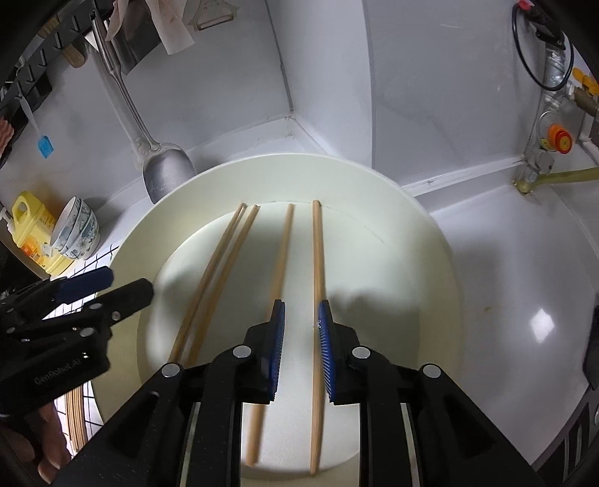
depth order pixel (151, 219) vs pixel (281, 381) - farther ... pixel (151, 219)
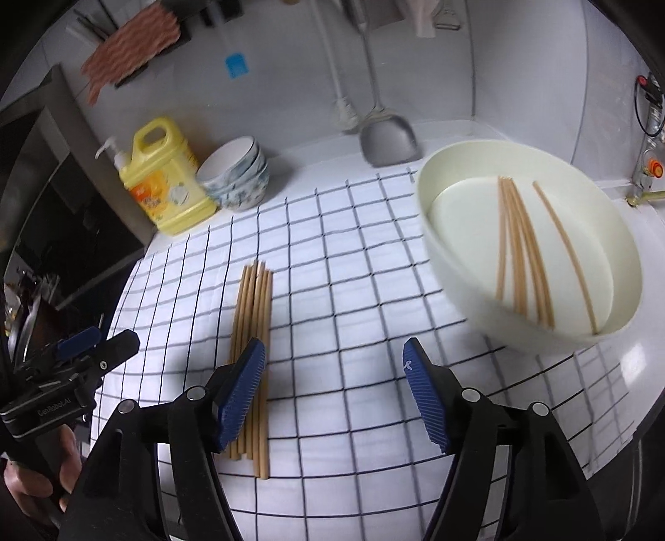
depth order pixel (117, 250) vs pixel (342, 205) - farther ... pixel (117, 250)
